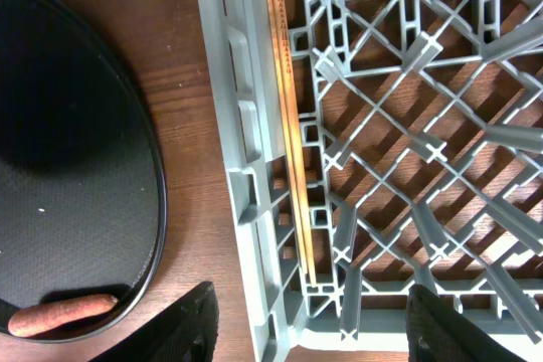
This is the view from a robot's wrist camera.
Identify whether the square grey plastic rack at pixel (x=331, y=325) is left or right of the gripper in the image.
right
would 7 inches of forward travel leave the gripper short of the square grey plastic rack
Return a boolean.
false
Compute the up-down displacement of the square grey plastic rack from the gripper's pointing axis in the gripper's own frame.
down: 6.3 inches
